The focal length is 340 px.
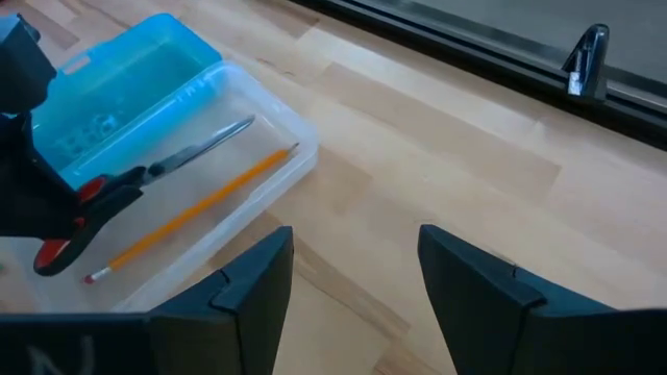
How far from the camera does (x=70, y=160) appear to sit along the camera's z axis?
0.311 m

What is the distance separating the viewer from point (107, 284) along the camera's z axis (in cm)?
25.2

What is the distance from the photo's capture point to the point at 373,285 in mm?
229

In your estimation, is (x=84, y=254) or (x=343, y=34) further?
(x=343, y=34)

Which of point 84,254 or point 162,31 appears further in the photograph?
point 162,31

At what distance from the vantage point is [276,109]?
313 millimetres

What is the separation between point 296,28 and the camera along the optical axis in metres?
0.372

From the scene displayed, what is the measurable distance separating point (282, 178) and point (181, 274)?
0.342ft

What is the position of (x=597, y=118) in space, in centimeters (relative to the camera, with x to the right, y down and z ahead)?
(21.3, -5.5, 26.9)

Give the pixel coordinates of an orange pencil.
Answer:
(198,208)

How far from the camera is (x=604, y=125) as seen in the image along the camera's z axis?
26.6 cm

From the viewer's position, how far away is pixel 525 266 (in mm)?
223

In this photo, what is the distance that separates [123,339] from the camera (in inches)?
1.31

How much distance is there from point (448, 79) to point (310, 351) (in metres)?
0.254

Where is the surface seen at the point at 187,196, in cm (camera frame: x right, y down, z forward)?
(-12.0, 0.8, 28.2)

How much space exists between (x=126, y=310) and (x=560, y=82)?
14.71 inches

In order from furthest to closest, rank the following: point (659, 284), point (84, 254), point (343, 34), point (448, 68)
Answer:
point (343, 34) → point (448, 68) → point (84, 254) → point (659, 284)
